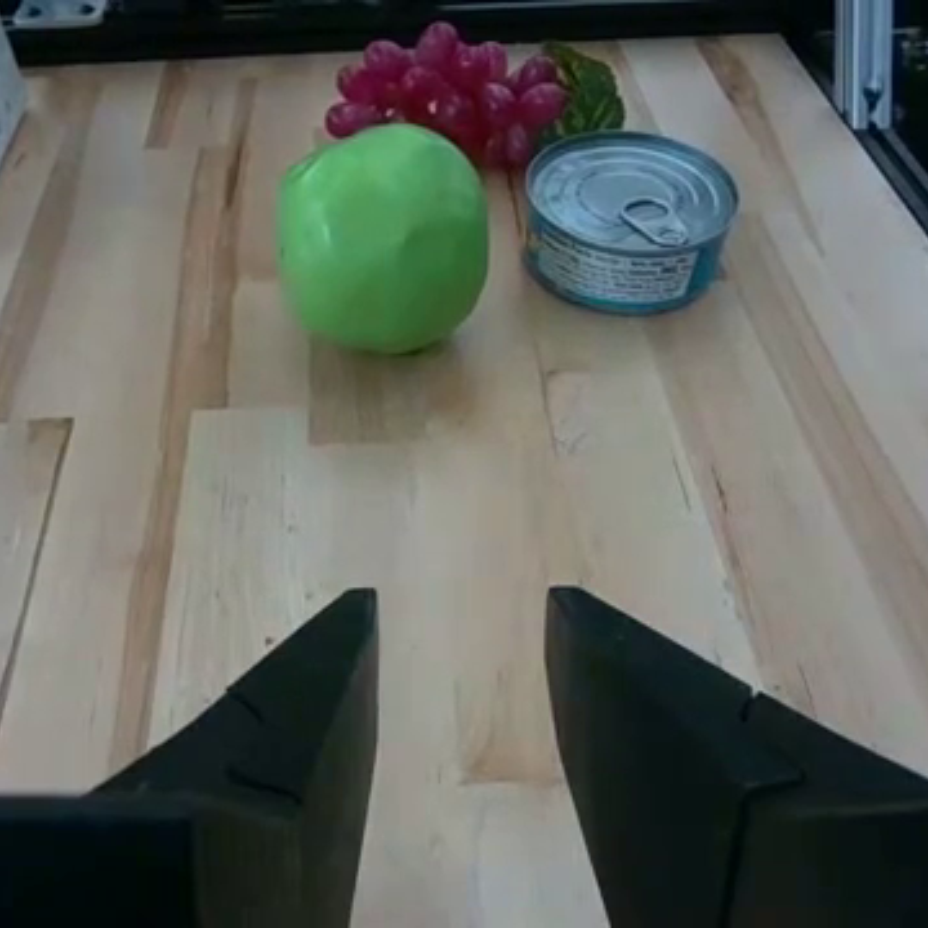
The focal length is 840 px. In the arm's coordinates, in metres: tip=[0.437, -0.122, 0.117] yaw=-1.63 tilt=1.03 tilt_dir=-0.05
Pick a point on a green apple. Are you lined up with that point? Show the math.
Green apple: pixel (380, 217)
Spot straight below the gripper: (438, 873)
Offset right in the image ≈ -0.015 m
Offset up in the image ≈ 0.184 m
Image right, in the arm's axes = (cos(yaw), sin(yaw)) = (cos(-1.63), sin(-1.63)) = (-0.059, -0.998)
Image up, in the arm's axes = (-sin(yaw), cos(yaw)) = (0.998, -0.059)
Move = offset right × image right + offset up × image up = -0.015 × (-0.059, -0.998) + 0.184 × (0.998, -0.059) = (0.185, 0.004) m
Goal = tip + move = (0.437, -0.122) + (0.185, 0.004) = (0.622, -0.118) m
Length of the move = √(0.185² + 0.004²) = 0.185 m
Lined up (within 0.02 m)? 0.185 ≥ 0.02, so no
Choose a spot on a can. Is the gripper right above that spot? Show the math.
Can: pixel (632, 197)
Spot straight below the gripper: (438, 873)
Offset right in the image ≈ 0.086 m
Offset up in the image ≈ 0.249 m
Image right, in the arm's axes = (cos(yaw), sin(yaw)) = (cos(-1.63), sin(-1.63)) = (-0.059, -0.998)
Image up, in the arm's axes = (-sin(yaw), cos(yaw)) = (0.998, -0.059)
Move = offset right × image right + offset up × image up = 0.086 × (-0.059, -0.998) + 0.249 × (0.998, -0.059) = (0.243, -0.101) m
Goal = tip + move = (0.437, -0.122) + (0.243, -0.101) = (0.680, -0.223) m
Length of the move = √(0.243² + (-0.101)²) = 0.263 m
Lined up (within 0.02 m)? 0.263 ≥ 0.02, so no
